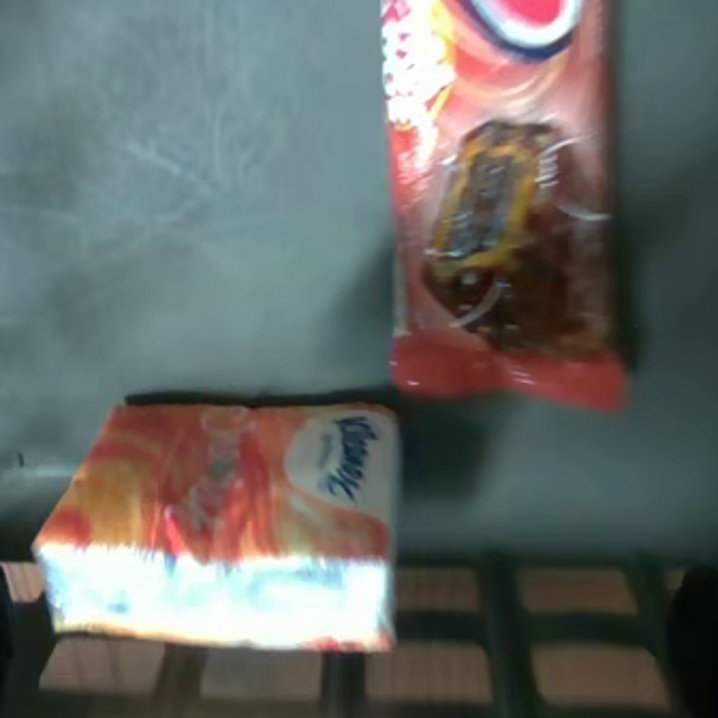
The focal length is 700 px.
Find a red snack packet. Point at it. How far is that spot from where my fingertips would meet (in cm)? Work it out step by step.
Where the fingertips would meet: at (327, 605), depth ≈ 9.5 cm
Red snack packet: at (492, 37), depth ≈ 12.7 cm
Ahead = object depth − fingertip depth = 12.7 − 9.5 = 3.2 cm
Right of the fingertips ≈ 3.0 cm
Down from the fingertips ≈ -9.3 cm
Total distance = √(ahead² + right² + down²) = √(3.2² + 3.0² + (-9.3)²) = 10.3 cm
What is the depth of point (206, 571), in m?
0.136
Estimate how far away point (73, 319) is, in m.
0.174
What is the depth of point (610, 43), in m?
0.135
